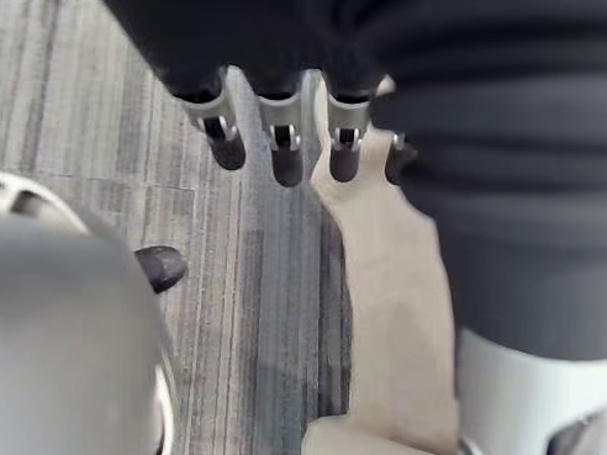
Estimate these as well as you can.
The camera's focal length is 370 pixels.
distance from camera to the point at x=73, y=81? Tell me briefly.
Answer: The point at x=73, y=81 is at a depth of 576 mm.
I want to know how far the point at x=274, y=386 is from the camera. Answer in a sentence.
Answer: From where the picture was taken, the point at x=274, y=386 is about 585 mm away.
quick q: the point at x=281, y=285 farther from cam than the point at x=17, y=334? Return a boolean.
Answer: True
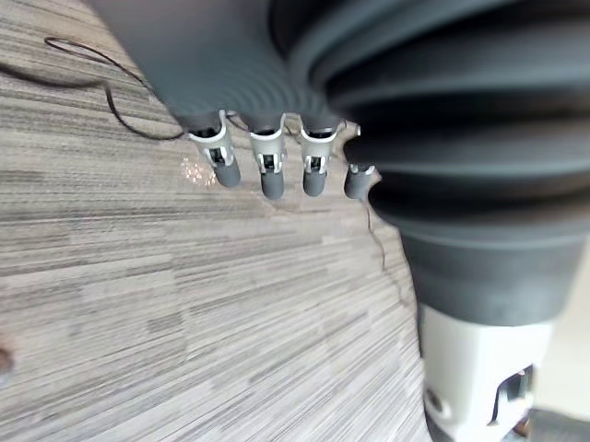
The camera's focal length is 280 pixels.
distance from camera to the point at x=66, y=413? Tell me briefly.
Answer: The point at x=66, y=413 is at a depth of 498 mm.
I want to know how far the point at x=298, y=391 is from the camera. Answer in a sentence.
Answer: From where the picture was taken, the point at x=298, y=391 is about 845 mm away.
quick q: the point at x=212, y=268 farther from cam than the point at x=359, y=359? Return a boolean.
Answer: False
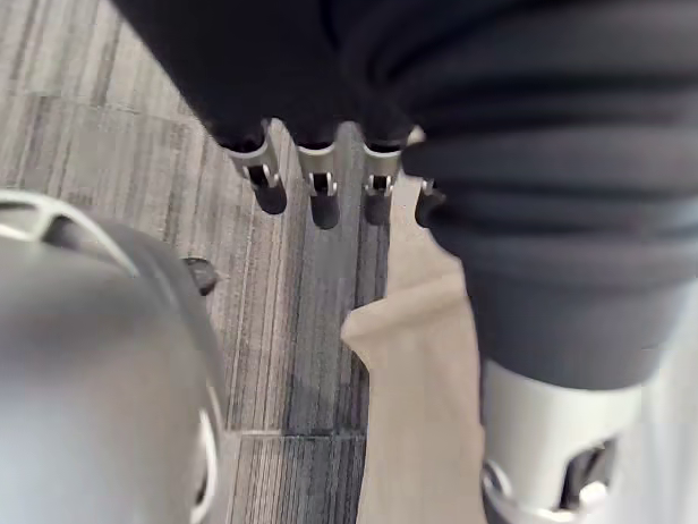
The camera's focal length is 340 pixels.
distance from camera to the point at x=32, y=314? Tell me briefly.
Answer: The point at x=32, y=314 is at a depth of 78 mm.
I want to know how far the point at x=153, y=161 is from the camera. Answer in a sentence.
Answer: From where the picture was taken, the point at x=153, y=161 is about 540 mm away.
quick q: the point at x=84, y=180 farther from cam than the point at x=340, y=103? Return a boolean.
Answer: True
